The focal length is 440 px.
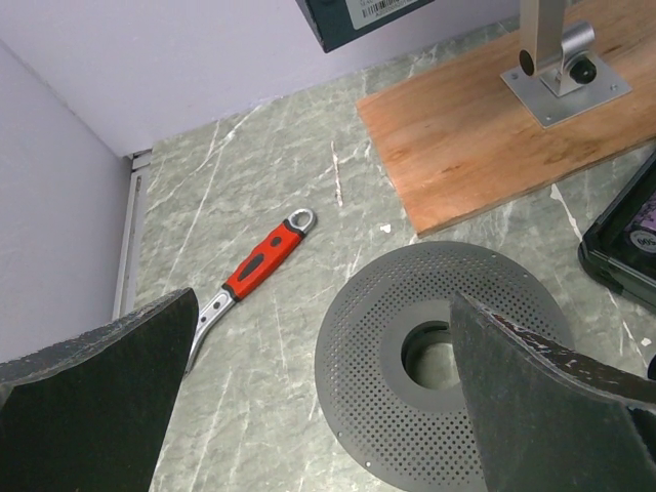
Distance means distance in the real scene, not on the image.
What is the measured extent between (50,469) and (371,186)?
469 millimetres

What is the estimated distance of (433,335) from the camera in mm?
381

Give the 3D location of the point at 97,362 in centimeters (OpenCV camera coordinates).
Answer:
(-4.7, 2.4, 9.1)

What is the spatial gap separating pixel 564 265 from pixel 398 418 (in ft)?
0.71

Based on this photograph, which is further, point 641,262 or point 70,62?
point 70,62

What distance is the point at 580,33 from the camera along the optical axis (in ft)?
1.41

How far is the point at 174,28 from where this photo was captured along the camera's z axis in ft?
1.82

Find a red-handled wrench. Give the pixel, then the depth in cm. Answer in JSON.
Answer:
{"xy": [259, 261], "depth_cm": 50.0}

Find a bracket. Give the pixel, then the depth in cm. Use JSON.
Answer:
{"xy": [562, 77], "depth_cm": 45.8}

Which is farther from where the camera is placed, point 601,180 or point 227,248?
point 227,248

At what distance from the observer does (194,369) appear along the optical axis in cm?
47.8

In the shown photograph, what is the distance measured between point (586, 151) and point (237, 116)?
0.47 meters

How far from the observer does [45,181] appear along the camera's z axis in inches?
21.79

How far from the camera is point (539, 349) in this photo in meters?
0.09

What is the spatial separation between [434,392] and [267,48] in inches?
19.11

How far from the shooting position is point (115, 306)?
59.0cm

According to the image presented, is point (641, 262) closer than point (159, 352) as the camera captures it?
No

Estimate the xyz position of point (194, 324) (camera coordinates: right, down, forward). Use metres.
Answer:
(-0.045, 0.026, 0.150)

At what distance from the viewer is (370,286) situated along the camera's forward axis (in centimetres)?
38.8
